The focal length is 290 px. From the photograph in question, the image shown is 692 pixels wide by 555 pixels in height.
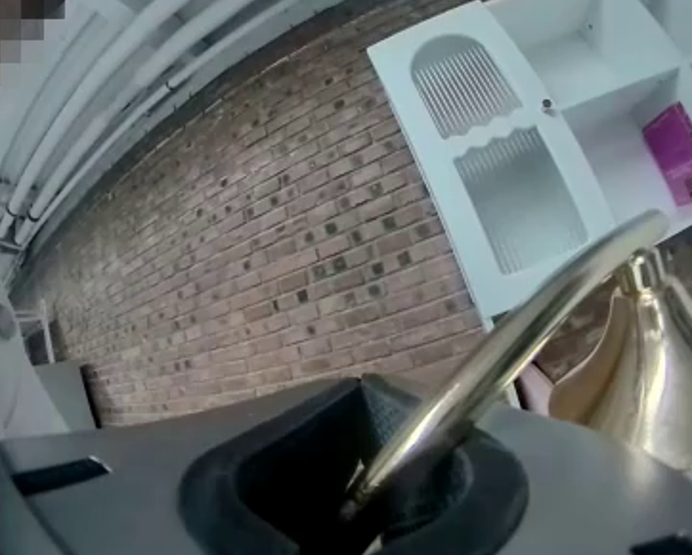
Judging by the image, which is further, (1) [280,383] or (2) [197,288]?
(2) [197,288]

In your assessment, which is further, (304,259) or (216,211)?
(216,211)

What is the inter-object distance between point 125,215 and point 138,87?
2.246 feet

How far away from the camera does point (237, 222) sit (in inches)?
42.01

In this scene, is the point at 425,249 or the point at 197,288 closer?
the point at 425,249

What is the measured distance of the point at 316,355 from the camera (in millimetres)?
968

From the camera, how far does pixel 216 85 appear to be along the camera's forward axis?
1124 mm

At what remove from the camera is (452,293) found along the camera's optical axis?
2.666 feet

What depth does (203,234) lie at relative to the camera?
113.2cm

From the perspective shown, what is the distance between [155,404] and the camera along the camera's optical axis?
1.288 metres

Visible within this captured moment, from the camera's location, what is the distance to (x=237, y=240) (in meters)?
1.068

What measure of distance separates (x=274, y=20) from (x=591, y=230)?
141.3cm

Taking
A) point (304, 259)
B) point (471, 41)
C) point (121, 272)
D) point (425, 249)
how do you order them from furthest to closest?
1. point (121, 272)
2. point (304, 259)
3. point (425, 249)
4. point (471, 41)

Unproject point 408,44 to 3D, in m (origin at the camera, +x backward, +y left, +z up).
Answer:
(-0.509, -0.134, 0.516)

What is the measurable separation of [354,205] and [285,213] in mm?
257

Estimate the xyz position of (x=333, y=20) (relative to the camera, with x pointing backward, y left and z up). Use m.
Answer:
(-0.916, 0.070, 1.057)

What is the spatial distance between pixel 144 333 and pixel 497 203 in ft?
5.154

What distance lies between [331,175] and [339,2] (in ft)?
2.695

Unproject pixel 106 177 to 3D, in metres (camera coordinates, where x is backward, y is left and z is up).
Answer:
(-1.454, 1.513, 0.568)

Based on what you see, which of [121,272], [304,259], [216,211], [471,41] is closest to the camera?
[471,41]

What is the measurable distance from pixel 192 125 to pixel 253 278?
0.823m

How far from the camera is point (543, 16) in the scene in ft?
1.540

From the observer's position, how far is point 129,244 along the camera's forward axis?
4.371ft
